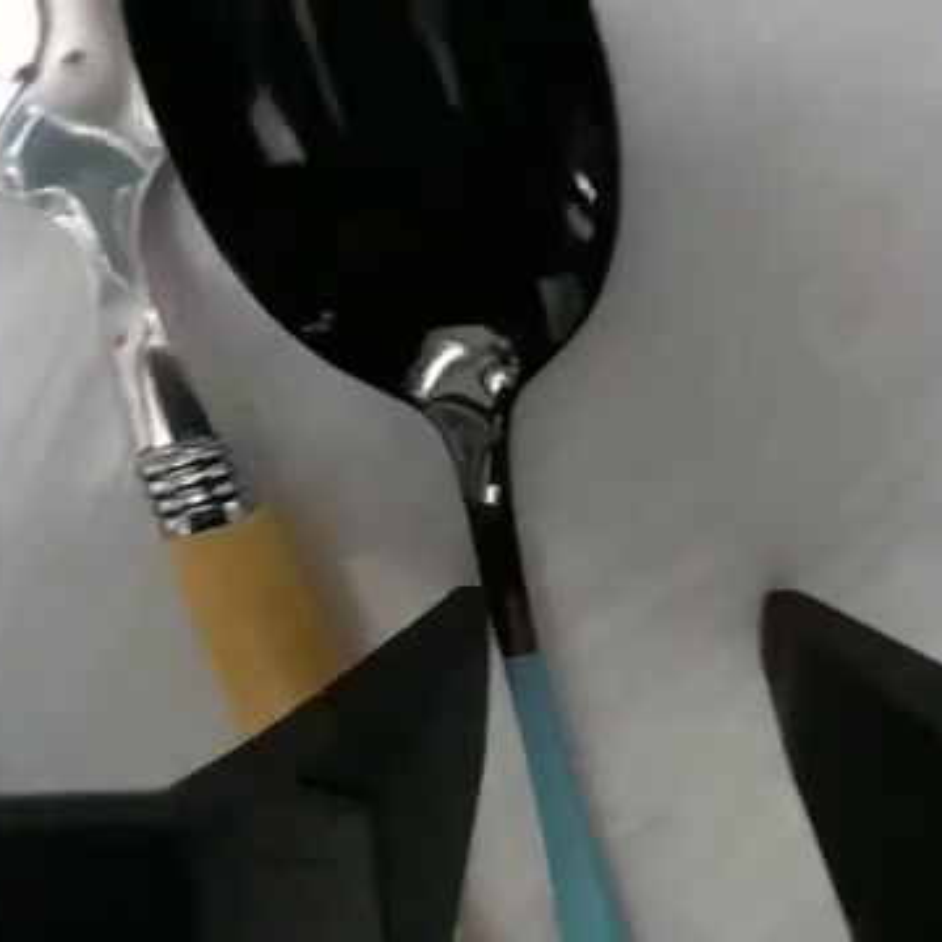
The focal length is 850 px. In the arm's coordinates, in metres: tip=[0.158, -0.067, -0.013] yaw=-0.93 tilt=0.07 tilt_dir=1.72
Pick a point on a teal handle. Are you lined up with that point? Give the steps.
Teal handle: pixel (584, 893)
Going straight down, the gripper lands at: (631, 590)
Offset right in the picture ≈ -0.006 m
Offset up in the picture ≈ -0.050 m
Picture right, in the arm's axes = (cos(yaw), sin(yaw)) = (cos(-0.93), sin(-0.93)) = (0.598, -0.802)
Picture up, in the arm's axes = (-sin(yaw), cos(yaw)) = (0.802, 0.598)
Move = offset right × picture right + offset up × picture up = -0.006 × (0.598, -0.802) + (-0.050) × (0.802, 0.598) = (-0.044, -0.025) m
New position = tip + move = (0.158, -0.067) + (-0.044, -0.025) = (0.114, -0.092) m
Distance to move = √((-0.044)² + (-0.025)²) = 0.051 m
Lined up (within 0.02 m)? 0.051 ≥ 0.02, so no
